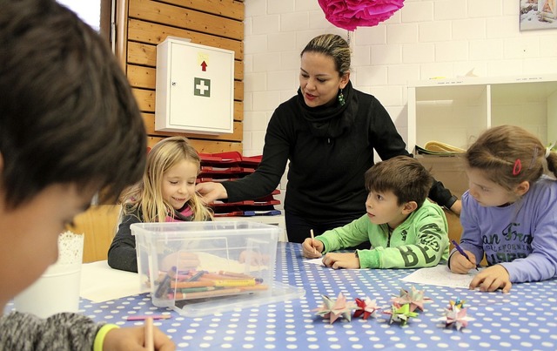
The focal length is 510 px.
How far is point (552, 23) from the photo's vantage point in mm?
2654

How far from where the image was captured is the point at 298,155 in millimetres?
1950

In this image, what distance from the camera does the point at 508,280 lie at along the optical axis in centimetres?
108

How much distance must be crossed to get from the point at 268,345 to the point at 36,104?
44cm

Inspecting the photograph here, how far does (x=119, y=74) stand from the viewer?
1.45 feet

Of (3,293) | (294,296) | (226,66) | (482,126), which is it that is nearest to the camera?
(3,293)

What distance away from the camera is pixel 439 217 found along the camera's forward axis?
4.87 feet

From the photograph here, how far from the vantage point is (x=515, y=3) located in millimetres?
2719

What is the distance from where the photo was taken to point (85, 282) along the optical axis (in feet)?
3.57

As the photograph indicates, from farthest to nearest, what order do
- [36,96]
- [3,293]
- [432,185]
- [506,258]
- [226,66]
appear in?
[226,66]
[432,185]
[506,258]
[3,293]
[36,96]

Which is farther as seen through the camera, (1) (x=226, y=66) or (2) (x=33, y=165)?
(1) (x=226, y=66)

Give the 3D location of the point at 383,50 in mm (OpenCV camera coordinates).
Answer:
(606, -719, 2939)

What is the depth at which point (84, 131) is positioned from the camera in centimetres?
40

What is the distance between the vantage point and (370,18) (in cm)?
251

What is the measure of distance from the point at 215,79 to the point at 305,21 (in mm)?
659

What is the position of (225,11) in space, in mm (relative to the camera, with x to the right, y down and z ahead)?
(-329, -1023, 3182)

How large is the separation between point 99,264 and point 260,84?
6.76ft

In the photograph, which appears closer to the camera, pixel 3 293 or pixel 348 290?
pixel 3 293

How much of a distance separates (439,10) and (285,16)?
909 mm

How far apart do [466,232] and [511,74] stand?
1597mm

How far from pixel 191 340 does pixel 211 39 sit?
8.78 feet

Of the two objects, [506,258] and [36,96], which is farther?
[506,258]

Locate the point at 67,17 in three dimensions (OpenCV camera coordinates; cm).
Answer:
(-17, -13, 41)
